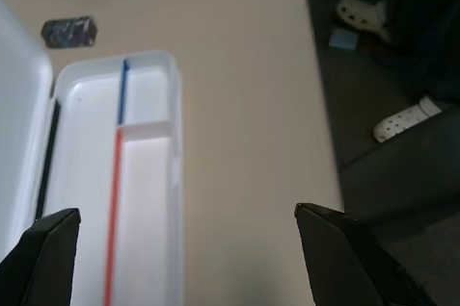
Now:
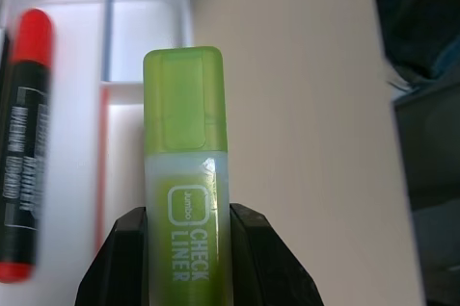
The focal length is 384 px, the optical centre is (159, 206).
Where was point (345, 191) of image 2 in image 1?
[290, 187]
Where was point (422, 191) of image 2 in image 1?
[417, 202]
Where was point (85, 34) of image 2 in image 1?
[108, 97]
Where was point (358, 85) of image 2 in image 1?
[301, 112]
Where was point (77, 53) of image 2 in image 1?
[103, 110]
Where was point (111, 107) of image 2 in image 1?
[125, 143]
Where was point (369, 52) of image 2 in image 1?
[310, 89]
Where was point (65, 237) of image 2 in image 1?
[93, 229]
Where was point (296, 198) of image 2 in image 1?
[253, 194]
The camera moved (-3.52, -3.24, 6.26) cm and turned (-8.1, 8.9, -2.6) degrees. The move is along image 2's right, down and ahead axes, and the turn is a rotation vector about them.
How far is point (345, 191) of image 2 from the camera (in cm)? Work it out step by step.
Same point in image 1: (290, 187)
Lens distortion: small
Without the rotation = (290, 187) rotated by (8.1, -8.9, 2.6) degrees = (230, 138)
Disparity in x = 230 − 345 = -115 px
Pixels from centre = 230 − 159 = 71 px
Depth = (focal length × move right − pixels from centre × move ahead) / disparity = (384 × (-3.52) − 71 × 6.26) / (-115) = (-1351.68 − 444.46) / (-115) = -1796.14 / (-115) = 15.6 cm
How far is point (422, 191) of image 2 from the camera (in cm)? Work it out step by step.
Same point in image 1: (417, 202)
Lens distortion: small
Without the rotation = (417, 202) rotated by (8.1, -8.9, 2.6) degrees = (341, 159)
Disparity in x = 341 − 422 = -81 px
Pixels from centre = 341 − 159 = 182 px
Depth = (focal length × move right − pixels from centre × move ahead) / disparity = (384 × (-3.52) − 182 × 6.26) / (-81) = (-1351.68 − 1139.32) / (-81) = -2491 / (-81) = 30.8 cm
